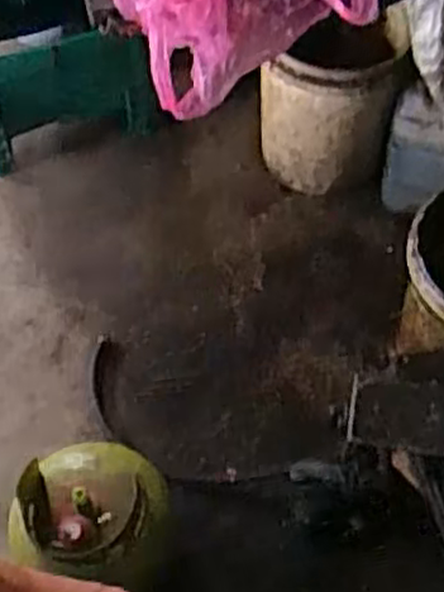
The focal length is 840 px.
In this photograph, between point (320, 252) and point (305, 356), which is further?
point (320, 252)

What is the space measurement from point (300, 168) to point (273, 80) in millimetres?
234

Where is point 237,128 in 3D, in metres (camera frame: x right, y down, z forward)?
(0.034, -0.375, 1.889)

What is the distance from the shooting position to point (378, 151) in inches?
68.86

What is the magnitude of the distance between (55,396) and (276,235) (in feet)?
2.017

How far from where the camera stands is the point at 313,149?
1.796 meters

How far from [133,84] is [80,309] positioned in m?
0.516

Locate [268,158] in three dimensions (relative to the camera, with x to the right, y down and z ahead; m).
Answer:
(0.102, -0.300, 1.844)

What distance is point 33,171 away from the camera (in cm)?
192.0

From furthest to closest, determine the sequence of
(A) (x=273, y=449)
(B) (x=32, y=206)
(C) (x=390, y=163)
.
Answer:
1. (B) (x=32, y=206)
2. (C) (x=390, y=163)
3. (A) (x=273, y=449)

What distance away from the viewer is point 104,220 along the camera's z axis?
1.913 m

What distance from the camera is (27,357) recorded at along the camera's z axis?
1.668 meters

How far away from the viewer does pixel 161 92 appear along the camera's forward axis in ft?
3.572

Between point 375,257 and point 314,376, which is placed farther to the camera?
point 375,257

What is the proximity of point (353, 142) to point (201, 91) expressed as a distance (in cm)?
71.1

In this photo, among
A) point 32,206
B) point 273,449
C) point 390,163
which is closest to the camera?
point 273,449

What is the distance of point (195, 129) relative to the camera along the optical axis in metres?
1.907

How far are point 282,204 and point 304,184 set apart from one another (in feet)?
0.211

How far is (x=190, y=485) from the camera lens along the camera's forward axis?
60.24 inches

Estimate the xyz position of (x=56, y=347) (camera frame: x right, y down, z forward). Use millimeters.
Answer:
(-330, 102, 1662)

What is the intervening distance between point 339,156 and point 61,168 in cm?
63.1

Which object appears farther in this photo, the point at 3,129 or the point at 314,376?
the point at 3,129

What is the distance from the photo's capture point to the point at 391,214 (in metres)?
1.778
